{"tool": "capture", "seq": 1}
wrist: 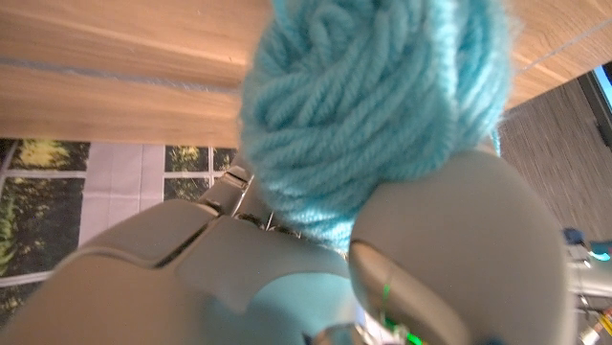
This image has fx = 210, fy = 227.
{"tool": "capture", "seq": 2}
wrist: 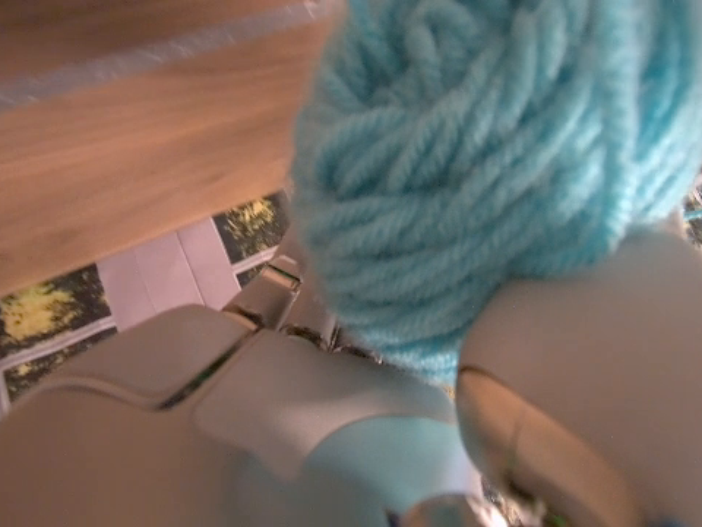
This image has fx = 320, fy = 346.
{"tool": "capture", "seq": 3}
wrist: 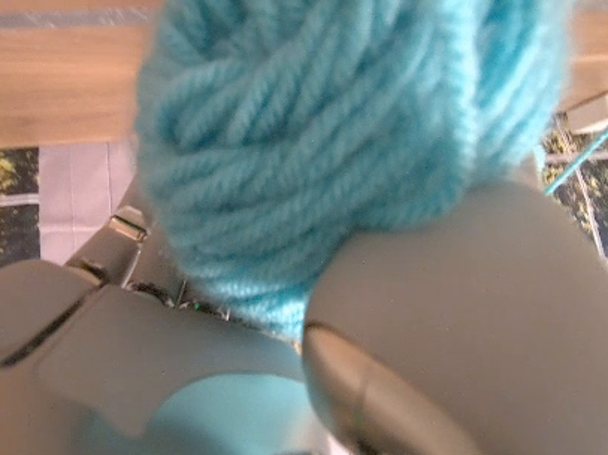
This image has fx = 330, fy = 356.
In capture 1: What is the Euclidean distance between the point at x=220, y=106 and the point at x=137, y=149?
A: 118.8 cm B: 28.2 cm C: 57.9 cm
B

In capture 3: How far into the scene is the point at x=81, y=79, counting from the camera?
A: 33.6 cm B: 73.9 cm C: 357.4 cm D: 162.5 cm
A

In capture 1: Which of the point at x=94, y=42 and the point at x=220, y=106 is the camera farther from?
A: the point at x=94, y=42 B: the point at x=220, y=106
B

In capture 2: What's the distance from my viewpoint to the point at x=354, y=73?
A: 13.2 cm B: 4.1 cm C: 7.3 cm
C

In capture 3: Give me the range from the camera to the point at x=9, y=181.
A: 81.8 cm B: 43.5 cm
B

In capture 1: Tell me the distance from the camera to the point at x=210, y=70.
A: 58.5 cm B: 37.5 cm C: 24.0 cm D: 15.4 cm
B

